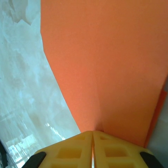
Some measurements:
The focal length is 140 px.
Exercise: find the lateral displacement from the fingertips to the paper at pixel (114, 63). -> Right: 1.0 centimetres
